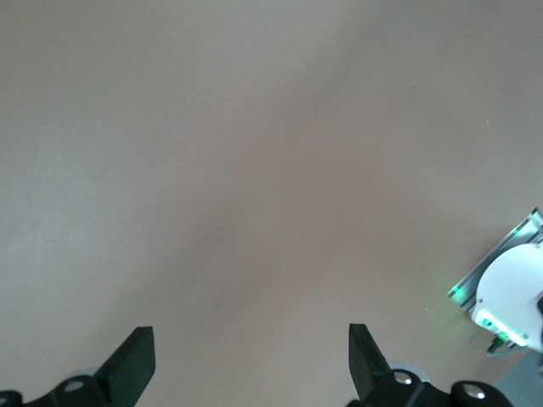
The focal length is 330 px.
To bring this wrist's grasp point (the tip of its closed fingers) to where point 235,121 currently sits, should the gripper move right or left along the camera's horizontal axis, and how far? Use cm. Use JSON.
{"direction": "left", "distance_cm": 3.5}

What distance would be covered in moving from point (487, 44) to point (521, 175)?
7.92 inches

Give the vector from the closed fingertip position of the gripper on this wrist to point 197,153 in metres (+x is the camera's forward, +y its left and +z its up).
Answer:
(0.225, 0.081, 0.126)

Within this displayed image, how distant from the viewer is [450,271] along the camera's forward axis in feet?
1.71

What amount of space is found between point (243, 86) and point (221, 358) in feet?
1.28

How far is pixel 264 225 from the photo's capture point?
1.431ft

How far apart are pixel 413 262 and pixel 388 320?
0.351 ft

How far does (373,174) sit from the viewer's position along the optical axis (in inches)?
17.36

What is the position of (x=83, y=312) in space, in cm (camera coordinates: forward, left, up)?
(42.9, 25.1, -13.9)

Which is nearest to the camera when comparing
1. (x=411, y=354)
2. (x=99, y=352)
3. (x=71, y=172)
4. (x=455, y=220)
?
(x=71, y=172)

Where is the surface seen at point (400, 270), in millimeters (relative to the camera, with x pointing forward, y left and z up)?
(503, -193, -97)

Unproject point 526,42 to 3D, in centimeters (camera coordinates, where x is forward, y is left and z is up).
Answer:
(41.9, -32.3, 21.1)

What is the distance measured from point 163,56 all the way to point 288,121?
155mm

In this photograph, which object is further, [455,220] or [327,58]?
[455,220]

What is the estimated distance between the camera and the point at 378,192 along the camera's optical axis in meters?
0.45

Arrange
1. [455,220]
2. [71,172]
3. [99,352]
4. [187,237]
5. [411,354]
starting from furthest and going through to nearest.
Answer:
[411,354]
[455,220]
[99,352]
[187,237]
[71,172]

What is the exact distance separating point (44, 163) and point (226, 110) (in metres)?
0.21

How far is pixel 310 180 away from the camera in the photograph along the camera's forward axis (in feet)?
1.40

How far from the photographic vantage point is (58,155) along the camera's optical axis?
362mm

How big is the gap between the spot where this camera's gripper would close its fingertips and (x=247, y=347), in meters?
0.37

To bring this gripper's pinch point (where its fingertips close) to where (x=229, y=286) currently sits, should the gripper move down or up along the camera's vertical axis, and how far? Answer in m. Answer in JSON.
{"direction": "down", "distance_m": 0.048}

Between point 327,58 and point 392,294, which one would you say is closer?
point 327,58

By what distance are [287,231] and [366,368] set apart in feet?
1.07

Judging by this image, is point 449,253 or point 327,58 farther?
point 449,253

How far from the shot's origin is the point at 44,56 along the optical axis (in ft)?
1.08

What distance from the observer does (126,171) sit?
38.1cm

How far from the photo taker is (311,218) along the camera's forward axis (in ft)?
1.46
